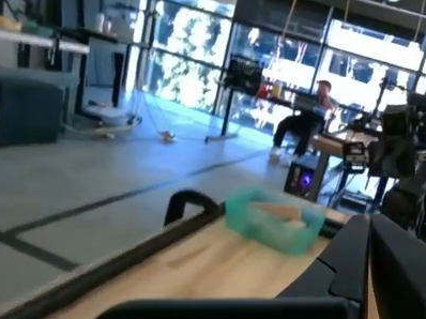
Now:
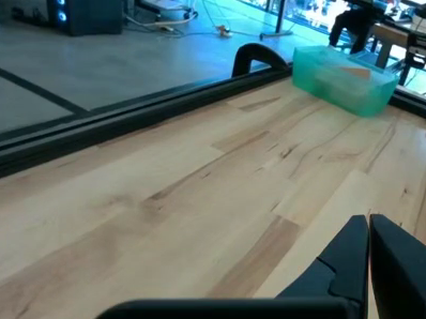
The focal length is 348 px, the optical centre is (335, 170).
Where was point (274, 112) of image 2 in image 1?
[204, 265]
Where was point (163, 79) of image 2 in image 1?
[98, 189]
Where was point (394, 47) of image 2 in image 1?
[332, 156]
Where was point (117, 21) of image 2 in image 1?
[52, 131]
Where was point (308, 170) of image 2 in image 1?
out of view
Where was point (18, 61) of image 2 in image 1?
out of view
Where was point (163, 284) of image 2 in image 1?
out of view
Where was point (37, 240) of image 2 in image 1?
out of view
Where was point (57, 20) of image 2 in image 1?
out of view
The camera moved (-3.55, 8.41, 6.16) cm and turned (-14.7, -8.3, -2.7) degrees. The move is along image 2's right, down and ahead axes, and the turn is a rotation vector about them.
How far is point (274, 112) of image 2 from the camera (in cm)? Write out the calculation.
Match in image 1: (204, 265)
Lens distortion: small
With the camera's turn undone = (204, 265) rotated by (14.7, 8.3, 2.7) degrees = (260, 167)
Parallax in y = 167 − 112 = 55 px
Pixels from centre = 167 − 170 = -3 px
Depth = (focal length × move down − pixels from centre × move ahead) / parallax = (348 × 8.41 − (-3) × 6.16) / 55 = (2926.68 − (-18.48)) / 55 = 2945.16 / 55 = 53.5 cm
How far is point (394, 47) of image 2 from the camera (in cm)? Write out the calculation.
Match in image 1: (332, 156)
Lens distortion: small
With the camera's turn undone = (332, 156) rotated by (14.7, 8.3, 2.7) degrees = (387, 64)
Parallax in y = 64 − 47 = 17 px
Pixels from centre = 64 − 170 = -106 px
Depth = (focal length × move down − pixels from centre × move ahead) / parallax = (348 × 8.41 − (-106) × 6.16) / 17 = (2926.68 − (-652.96)) / 17 = 3579.64 / 17 = 210.6 cm
